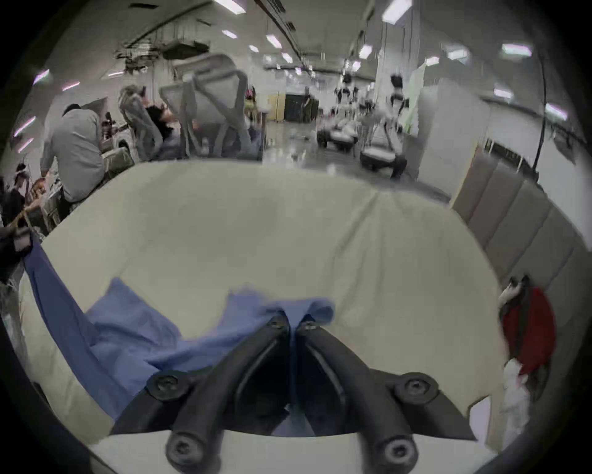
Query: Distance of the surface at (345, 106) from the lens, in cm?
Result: ~244.3 cm
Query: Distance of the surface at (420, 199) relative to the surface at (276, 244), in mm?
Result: ~707 mm
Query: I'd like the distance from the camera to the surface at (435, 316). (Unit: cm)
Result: ~26.0 cm
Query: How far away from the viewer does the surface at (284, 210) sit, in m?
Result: ~0.477 m
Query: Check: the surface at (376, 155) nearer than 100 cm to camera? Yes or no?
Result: no
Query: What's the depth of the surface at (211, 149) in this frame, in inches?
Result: ~34.1 in
